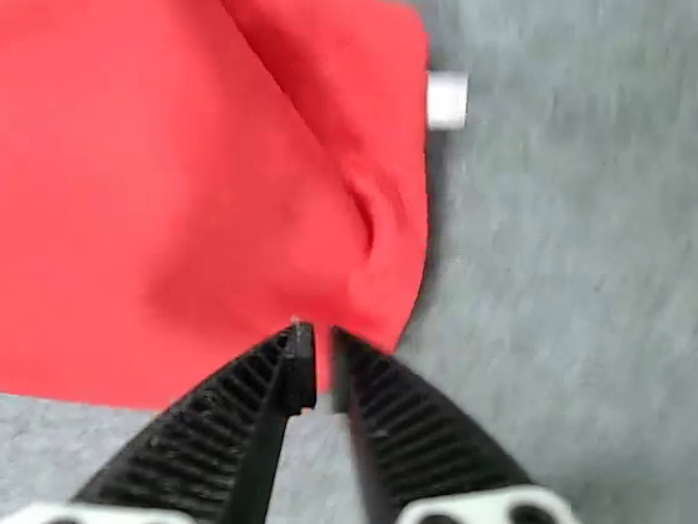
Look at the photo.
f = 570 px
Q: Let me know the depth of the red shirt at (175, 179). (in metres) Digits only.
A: 0.169
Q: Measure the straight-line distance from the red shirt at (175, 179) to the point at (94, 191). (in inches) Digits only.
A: 0.9
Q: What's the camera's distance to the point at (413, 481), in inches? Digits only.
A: 3.3
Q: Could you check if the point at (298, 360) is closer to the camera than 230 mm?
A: Yes.
